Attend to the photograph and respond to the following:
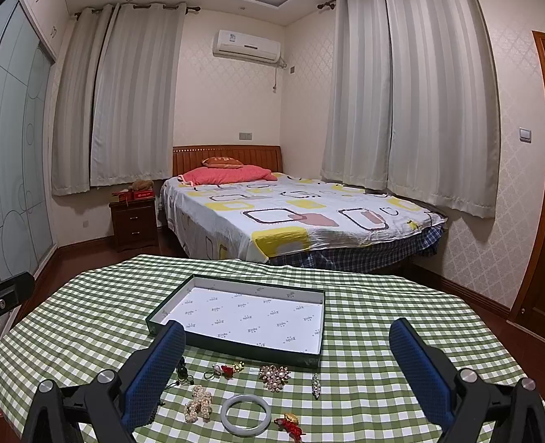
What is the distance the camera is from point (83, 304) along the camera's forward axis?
19.24 inches

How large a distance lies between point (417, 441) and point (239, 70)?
334.8cm

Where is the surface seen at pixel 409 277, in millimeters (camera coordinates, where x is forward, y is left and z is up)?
(1646, -1017, -392)

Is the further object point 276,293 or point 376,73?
point 376,73

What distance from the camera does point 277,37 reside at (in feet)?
8.86

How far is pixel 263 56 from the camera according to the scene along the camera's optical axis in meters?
2.67

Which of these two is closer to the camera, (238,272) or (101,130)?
(238,272)

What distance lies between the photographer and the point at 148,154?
233.7 centimetres

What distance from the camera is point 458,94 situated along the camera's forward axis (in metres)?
1.19

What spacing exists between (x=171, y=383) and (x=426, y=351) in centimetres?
38.0

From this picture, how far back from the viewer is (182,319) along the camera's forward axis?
473 millimetres

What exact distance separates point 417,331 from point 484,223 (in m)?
1.36

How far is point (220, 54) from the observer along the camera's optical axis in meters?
2.49

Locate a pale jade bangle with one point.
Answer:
(246, 414)

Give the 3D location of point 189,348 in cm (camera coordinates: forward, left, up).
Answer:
(39.4, 15.4, -22.2)

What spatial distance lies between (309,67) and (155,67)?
1704 mm

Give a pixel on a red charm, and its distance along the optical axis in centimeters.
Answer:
(289,425), 24.1 centimeters

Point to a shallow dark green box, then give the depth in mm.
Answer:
(227,343), 375 mm

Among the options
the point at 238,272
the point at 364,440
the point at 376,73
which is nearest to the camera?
the point at 364,440

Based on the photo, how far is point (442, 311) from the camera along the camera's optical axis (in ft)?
1.61
